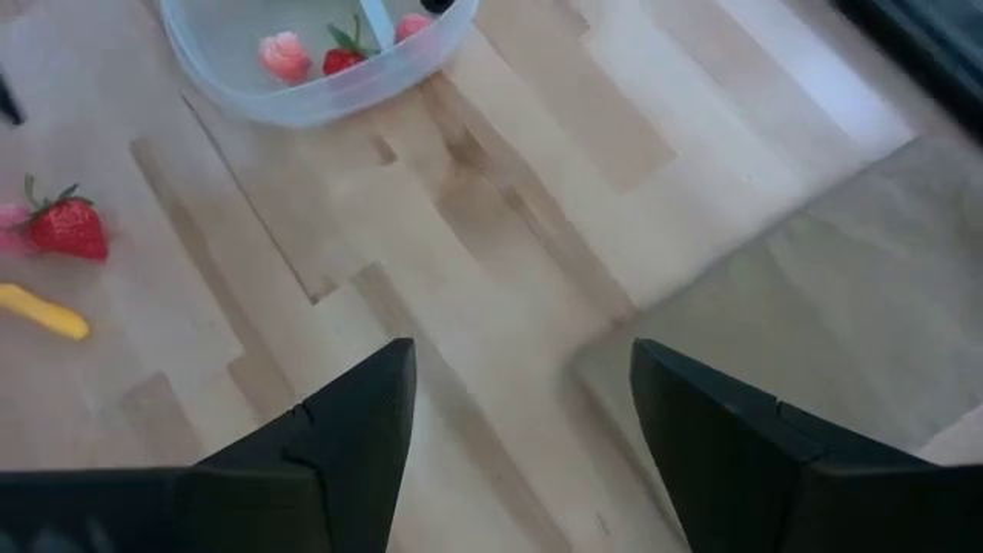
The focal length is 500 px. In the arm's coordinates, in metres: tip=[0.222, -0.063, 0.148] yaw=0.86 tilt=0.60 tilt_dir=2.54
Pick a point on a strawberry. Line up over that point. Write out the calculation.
Strawberry: pixel (63, 228)
Where the gripper would land: (531, 383)
Offset right in the image ≈ -0.252 m
Offset up in the image ≈ 0.080 m
Image right, in the arm's axes = (cos(yaw), sin(yaw)) = (cos(0.86), sin(0.86)) = (0.652, 0.758)
Image up, in the arm's axes = (-sin(yaw), cos(yaw)) = (-0.758, 0.652)
Move = offset right × image right + offset up × image up = -0.252 × (0.652, 0.758) + 0.080 × (-0.758, 0.652) = (-0.225, -0.139) m
Goal = tip + move = (0.222, -0.063) + (-0.225, -0.139) = (-0.003, -0.202) m
Length of the move = √((-0.225)² + (-0.139)²) = 0.264 m
Already lined up (within 0.02 m)? 0.264 ≥ 0.02, so no
